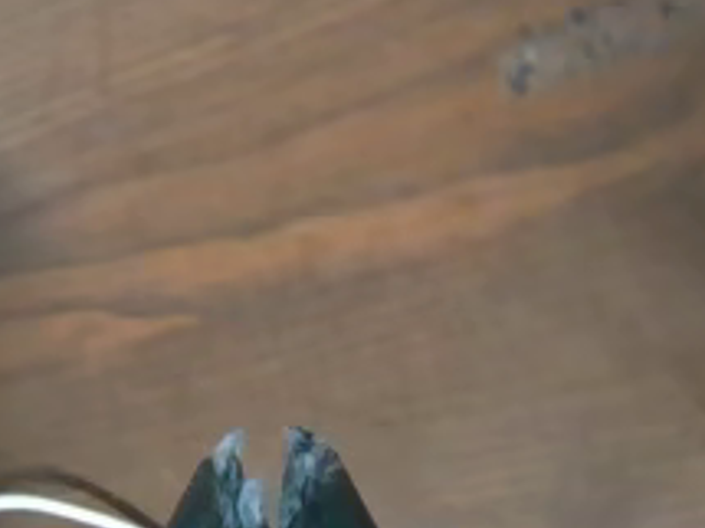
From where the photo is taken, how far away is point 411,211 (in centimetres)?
28.2

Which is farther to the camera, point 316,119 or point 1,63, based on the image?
point 1,63

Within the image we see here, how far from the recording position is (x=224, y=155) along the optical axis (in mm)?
313

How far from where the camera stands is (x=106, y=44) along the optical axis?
0.346m

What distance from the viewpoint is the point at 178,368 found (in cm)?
30.1

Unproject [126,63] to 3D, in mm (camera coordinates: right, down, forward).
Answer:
(-75, -66, 340)

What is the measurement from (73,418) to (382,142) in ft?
0.400

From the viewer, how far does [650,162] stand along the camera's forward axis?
0.849ft

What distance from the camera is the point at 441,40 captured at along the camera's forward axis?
0.292m

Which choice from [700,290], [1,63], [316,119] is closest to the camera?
[700,290]

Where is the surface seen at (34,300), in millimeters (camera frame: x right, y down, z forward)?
(-101, 11, 331)

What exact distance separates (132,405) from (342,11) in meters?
0.129

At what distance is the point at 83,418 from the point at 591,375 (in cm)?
14.7

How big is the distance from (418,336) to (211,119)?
96mm

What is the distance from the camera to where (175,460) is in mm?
294

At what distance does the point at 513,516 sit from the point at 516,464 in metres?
0.012

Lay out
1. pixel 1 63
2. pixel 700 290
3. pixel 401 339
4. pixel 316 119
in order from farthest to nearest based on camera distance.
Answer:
pixel 1 63 > pixel 316 119 > pixel 401 339 > pixel 700 290

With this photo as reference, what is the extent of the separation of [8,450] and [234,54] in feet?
0.457

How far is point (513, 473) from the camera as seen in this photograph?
255mm

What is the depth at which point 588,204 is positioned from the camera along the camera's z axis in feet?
0.862

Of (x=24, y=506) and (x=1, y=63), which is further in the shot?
(x=1, y=63)

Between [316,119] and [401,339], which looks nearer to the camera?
[401,339]

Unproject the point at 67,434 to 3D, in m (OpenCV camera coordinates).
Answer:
(-0.085, 0.050, 0.313)
